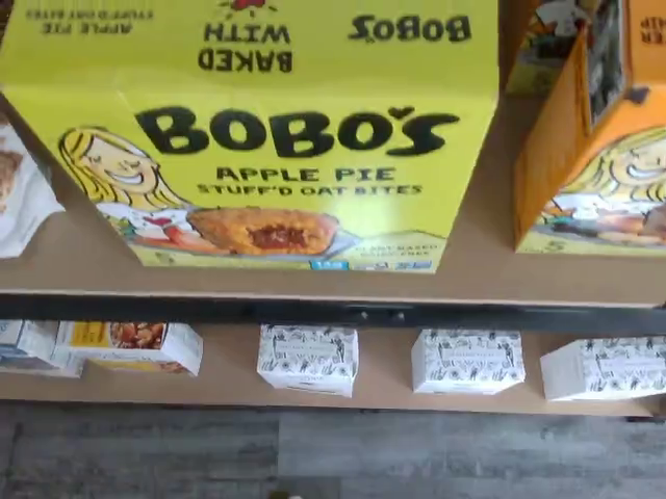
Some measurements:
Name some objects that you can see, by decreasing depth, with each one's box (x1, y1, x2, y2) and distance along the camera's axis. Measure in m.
1. yellow and white box: [0, 320, 84, 378], 0.809 m
2. yellow and white box: [257, 325, 359, 397], 0.785 m
3. yellow and white box: [411, 330, 526, 395], 0.782 m
4. yellow and white box: [57, 322, 203, 376], 0.781 m
5. yellow and white box: [541, 337, 666, 401], 0.770 m
6. yellow and white box: [0, 114, 63, 258], 0.323 m
7. yellow snack box: [506, 0, 598, 95], 0.315 m
8. yellow snack box: [516, 0, 666, 256], 0.244 m
9. yellow snack box: [0, 0, 498, 273], 0.209 m

